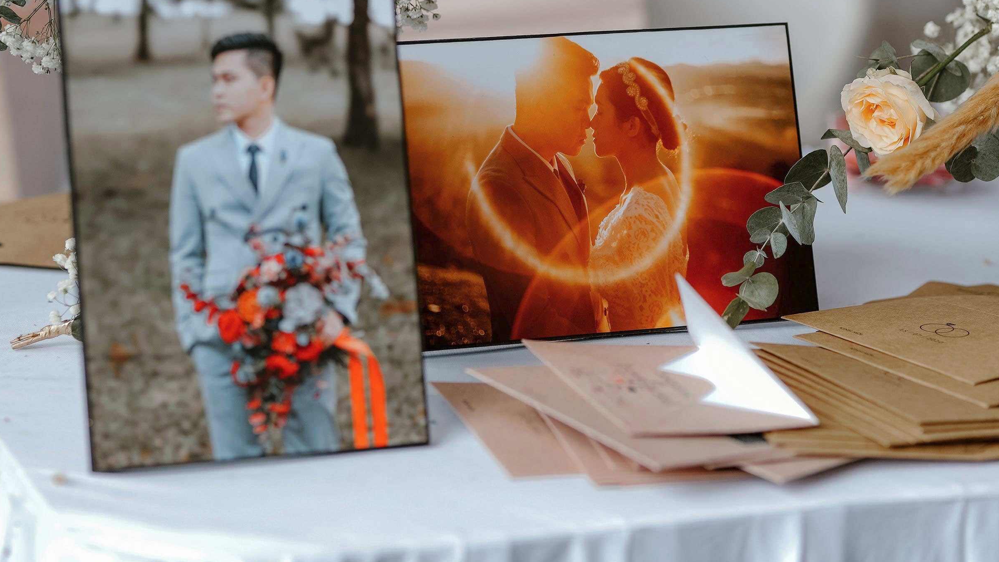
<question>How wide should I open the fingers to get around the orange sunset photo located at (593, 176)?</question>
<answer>21.8 cm</answer>
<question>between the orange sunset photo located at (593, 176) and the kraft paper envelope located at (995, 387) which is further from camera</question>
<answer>The orange sunset photo</answer>
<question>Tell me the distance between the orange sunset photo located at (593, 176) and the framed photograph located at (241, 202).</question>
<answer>23.8 cm</answer>
